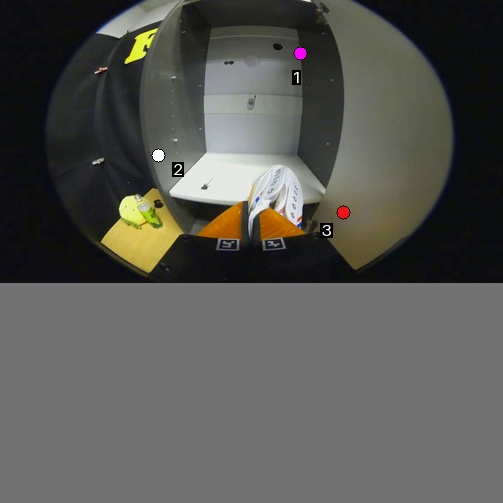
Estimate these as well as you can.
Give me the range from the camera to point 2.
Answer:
about 24.4cm
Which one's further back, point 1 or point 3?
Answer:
point 1
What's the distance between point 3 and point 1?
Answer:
about 56.9cm
